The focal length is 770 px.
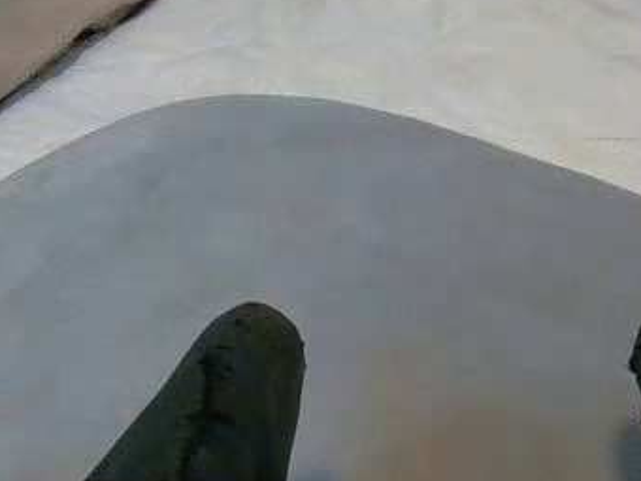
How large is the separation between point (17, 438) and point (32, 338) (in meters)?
0.031

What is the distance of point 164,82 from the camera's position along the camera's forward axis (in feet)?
1.901

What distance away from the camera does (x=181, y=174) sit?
23.2cm

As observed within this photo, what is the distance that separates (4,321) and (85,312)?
0.74 inches

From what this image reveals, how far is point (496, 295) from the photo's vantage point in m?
0.147

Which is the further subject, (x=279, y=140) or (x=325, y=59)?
(x=325, y=59)

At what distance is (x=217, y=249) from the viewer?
7.71 inches

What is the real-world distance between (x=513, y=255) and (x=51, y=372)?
100 millimetres

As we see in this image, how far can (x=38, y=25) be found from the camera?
23.69 inches

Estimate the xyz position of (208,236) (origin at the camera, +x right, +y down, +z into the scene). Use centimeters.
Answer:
(-2.8, -0.1, 20.2)

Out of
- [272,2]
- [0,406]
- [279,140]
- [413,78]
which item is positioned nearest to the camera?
[0,406]

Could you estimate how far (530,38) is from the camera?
586 millimetres

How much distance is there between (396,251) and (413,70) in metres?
0.411

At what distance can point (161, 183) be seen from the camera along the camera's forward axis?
229mm

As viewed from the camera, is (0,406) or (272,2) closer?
(0,406)

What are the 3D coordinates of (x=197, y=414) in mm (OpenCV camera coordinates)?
(-12, 17, 74)

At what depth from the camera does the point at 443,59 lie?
1.873 feet

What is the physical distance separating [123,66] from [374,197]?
0.455 metres

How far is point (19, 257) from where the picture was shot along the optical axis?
8.26 inches

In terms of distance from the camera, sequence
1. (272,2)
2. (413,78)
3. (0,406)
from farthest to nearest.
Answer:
(272,2) → (413,78) → (0,406)

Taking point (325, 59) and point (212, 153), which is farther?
point (325, 59)

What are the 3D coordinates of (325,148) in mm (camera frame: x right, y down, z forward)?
(2, -26, 224)
